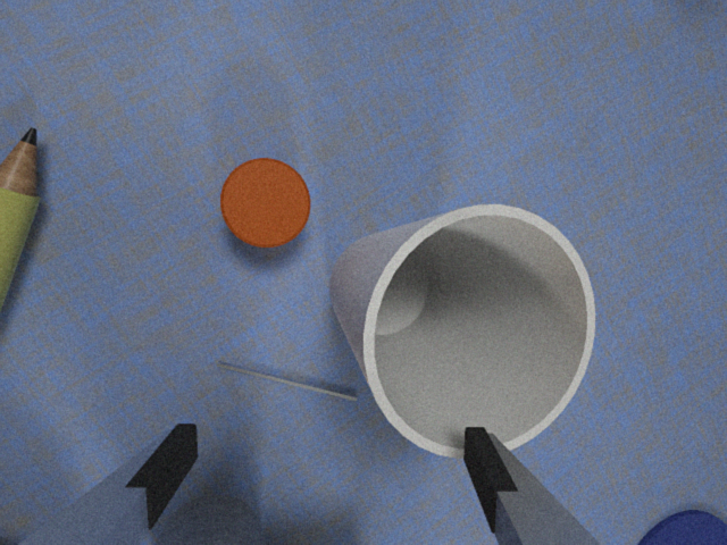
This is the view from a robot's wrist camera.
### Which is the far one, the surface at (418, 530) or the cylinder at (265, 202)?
the surface at (418, 530)

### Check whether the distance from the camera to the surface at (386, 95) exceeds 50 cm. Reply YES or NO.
NO

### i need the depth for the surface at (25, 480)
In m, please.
0.199 m

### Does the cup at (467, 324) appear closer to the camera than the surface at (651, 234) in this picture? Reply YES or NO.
YES

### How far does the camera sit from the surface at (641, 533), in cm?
29.9 cm

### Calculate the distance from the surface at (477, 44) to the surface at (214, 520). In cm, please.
25.2 cm

